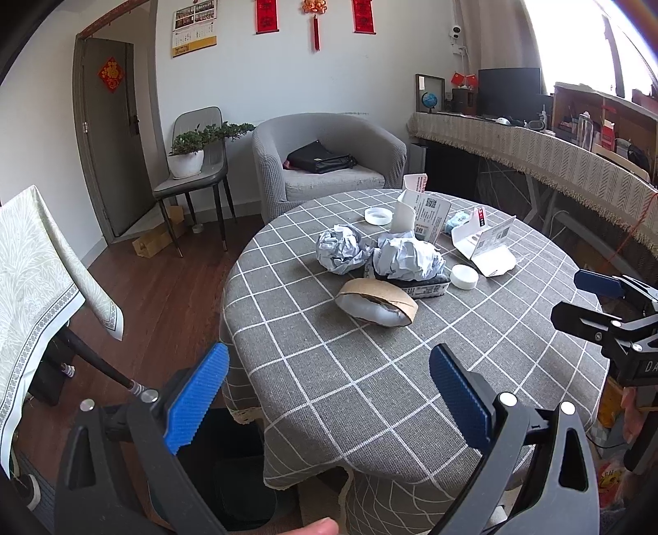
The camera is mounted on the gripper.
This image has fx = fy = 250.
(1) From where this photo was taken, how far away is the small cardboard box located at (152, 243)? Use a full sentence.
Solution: In this image, the depth of the small cardboard box located at (152, 243) is roughly 1345 mm.
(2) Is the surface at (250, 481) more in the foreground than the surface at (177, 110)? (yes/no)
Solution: yes
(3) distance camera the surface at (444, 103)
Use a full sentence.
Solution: The image puts the surface at (444, 103) at a depth of 1385 mm.
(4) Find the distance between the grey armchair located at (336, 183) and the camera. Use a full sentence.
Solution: The grey armchair located at (336, 183) is at a depth of 1088 mm.
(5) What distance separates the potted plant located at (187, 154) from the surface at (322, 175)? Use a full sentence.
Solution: The segment joining the potted plant located at (187, 154) and the surface at (322, 175) has a length of 744 mm.
